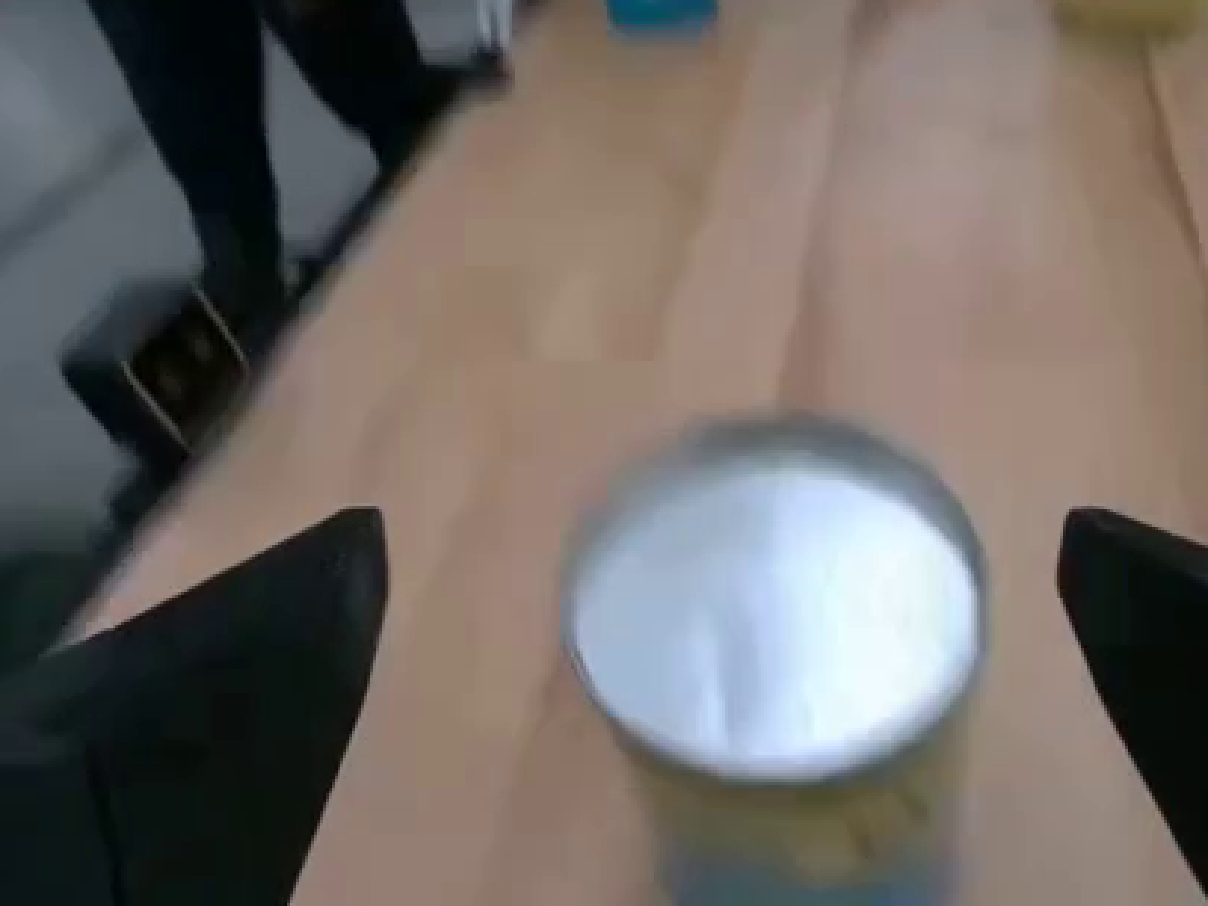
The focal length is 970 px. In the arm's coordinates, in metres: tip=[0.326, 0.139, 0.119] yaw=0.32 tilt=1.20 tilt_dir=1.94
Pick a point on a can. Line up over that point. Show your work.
Can: at (780, 617)
Spot straight below the gripper: (766, 734)
Error right in the picture: about 0.004 m
Error up in the picture: about 0.020 m
Picture right, in the arm's axes = (cos(yaw), sin(yaw)) = (cos(0.32), sin(0.32)) = (0.949, 0.315)
Picture up, in the arm's axes = (-sin(yaw), cos(yaw)) = (-0.315, 0.949)
Move = error right * picture right + error up * picture up = 0.004 * (0.949, 0.315) + 0.020 * (-0.315, 0.949) = (-0.003, 0.020) m
Target = tip + move = (0.326, 0.139) + (-0.003, 0.020) = (0.323, 0.159) m
Distance to move = sqrt((-0.003)^2 + 0.020^2) = 0.02022 m
Already lined up (within 0.02 m)? 0.02022 >= 0.02, so no
